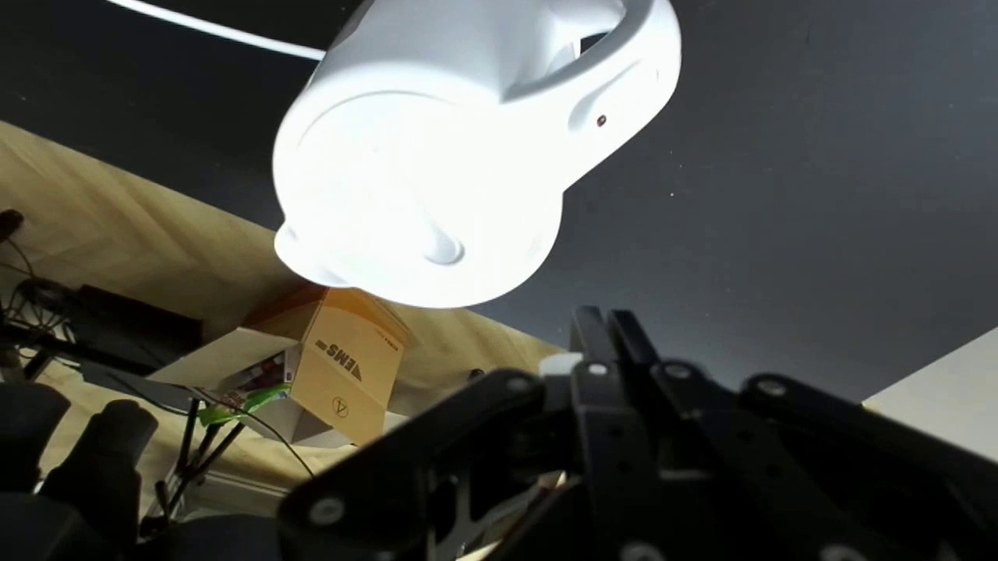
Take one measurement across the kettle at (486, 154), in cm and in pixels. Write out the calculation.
Real size ≈ 13.6 cm
Edge pixels: (273, 154), (610, 154)
Size in the image = 610 - 273 = 337 px
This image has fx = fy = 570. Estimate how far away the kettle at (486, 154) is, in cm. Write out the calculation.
Depth = focal length · real size / size in the image = 570 · 13.6 / 337 = 23.0 cm
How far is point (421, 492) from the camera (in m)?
0.091
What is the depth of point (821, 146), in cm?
38.8
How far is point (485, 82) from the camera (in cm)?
20.8
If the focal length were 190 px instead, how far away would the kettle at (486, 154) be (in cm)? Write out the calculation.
Depth = focal length · real size / size in the image = 190 · 13.6 / 337 = 7.7 cm
